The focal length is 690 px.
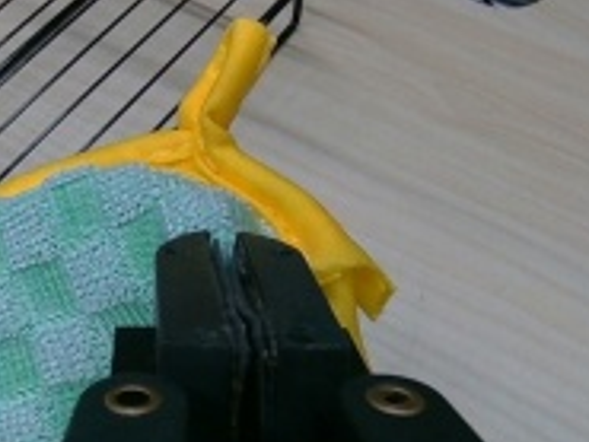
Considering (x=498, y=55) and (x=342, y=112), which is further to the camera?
(x=498, y=55)

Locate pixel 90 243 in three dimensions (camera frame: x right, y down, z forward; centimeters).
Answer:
(-3.9, 0.4, 12.9)

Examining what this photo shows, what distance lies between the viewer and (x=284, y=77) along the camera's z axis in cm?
34.0

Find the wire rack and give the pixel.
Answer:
(62, 23)

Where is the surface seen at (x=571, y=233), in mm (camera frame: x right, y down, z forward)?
(108, 6, 302)

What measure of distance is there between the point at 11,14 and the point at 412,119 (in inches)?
8.43

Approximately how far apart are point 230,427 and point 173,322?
1.4cm

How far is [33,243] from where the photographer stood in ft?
0.44

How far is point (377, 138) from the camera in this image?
0.32 metres

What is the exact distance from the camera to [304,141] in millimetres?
319

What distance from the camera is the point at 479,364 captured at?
0.878 feet

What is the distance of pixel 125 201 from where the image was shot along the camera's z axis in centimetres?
13.3

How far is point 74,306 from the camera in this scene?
12.2 cm

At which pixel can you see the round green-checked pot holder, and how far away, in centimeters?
(30,345), 11.9 centimeters

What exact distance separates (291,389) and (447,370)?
200 mm

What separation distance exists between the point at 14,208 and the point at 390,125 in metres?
0.21

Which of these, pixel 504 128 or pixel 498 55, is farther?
pixel 498 55

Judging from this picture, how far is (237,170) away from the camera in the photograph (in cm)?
15.1

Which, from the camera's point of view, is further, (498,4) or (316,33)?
(498,4)
